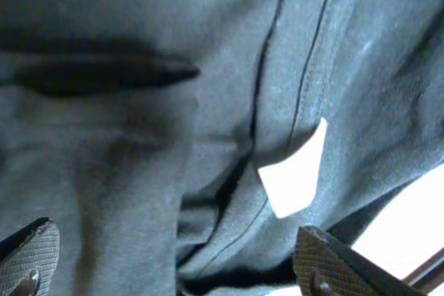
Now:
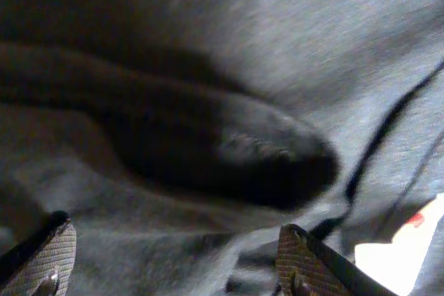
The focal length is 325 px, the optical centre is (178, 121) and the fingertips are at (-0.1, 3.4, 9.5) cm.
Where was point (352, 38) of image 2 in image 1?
[202, 10]
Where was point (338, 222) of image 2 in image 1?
[249, 157]
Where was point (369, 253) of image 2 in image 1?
[270, 174]
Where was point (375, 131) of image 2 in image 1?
[253, 78]
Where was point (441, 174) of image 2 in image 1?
[314, 103]
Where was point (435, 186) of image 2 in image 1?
[314, 113]
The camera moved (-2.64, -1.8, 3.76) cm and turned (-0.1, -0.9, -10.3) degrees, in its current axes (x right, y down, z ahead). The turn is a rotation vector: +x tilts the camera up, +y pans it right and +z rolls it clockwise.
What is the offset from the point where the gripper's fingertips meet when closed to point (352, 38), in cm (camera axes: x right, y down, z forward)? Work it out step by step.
In image 1: (202, 10)
Lens distortion: small
With the camera's turn undone = (202, 10) rotated by (0.1, 0.9, 10.3) degrees = (227, 16)
Shift in x = 227 - 352 = -125 px
Pixels from centre = 227 - 178 = 49 px
Depth = (focal length * move right - pixels from centre * move ahead) / shift = (325 * (-2.64) - 49 * 3.76) / (-125) = (-858 - 184.24) / (-125) = -1042.24 / (-125) = 8.3 cm
Right of the camera = (x - centre x) * depth / focal length = (352 - 178) * 8.3 / 325 = 4.4 cm
Down from the camera = (y - centre y) * depth / focal length = (38 - 121) * 8.3 / 325 = -2.1 cm
Offset = (right, down, depth) - fingertips = (4.4, -2.1, 8.3) - (-0.1, 3.4, 9.5) = (4.5, -5.5, -1.2) cm
If I closed now, would that point be between the fingertips? no
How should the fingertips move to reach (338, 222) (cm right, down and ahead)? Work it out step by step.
In image 1: (249, 157)
Lens distortion: small
With the camera's turn undone = (249, 157) rotated by (0.1, 0.9, 10.3) degrees = (247, 169)
Shift in x = 247 - 338 = -91 px
Pixels from centre = 247 - 178 = 69 px
Depth = (focal length * move right - pixels from centre * move ahead) / shift = (325 * (-2.64) - 69 * 3.76) / (-91) = (-858 - 259.44) / (-91) = -1117.44 / (-91) = 12.3 cm
Right of the camera = (x - centre x) * depth / focal length = (338 - 178) * 12.3 / 325 = 6.1 cm
Down from the camera = (y - centre y) * depth / focal length = (222 - 121) * 12.3 / 325 = 3.8 cm
Offset = (right, down, depth) - fingertips = (6.1, 3.8, 12.3) - (-0.1, 3.4, 9.5) = (6.2, 0.4, 2.8) cm
If I closed now, would that point be between the fingertips? no
